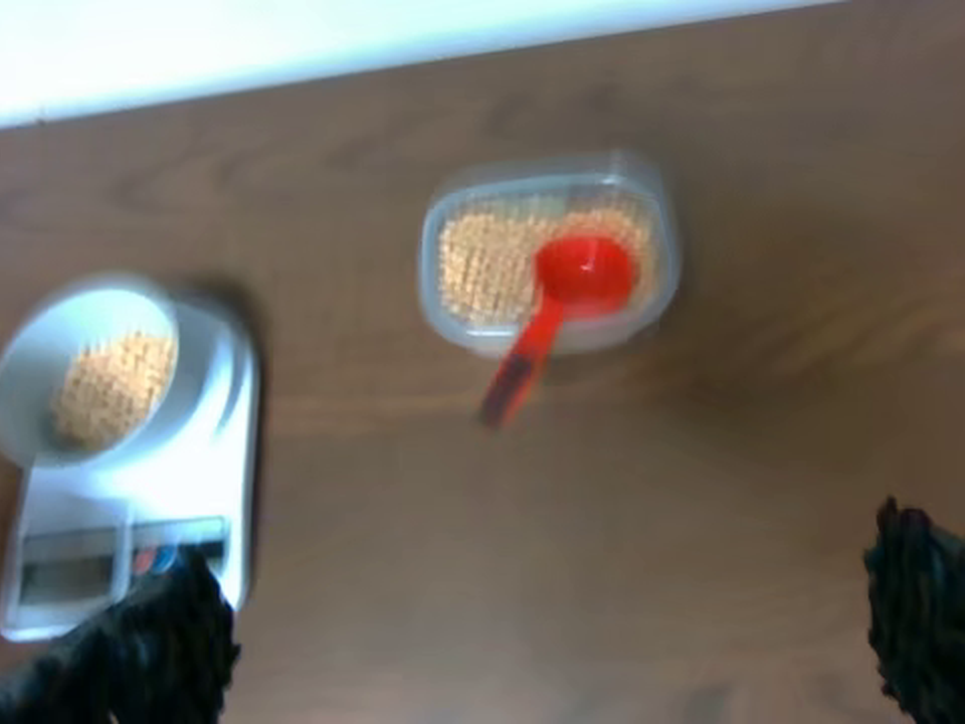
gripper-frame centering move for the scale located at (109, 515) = left: 0.27 m; down: 0.20 m
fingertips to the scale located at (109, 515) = 0.43 m
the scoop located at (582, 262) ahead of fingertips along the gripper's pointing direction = 0.34 m
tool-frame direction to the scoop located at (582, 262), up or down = down
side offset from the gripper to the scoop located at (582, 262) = right: 0.03 m
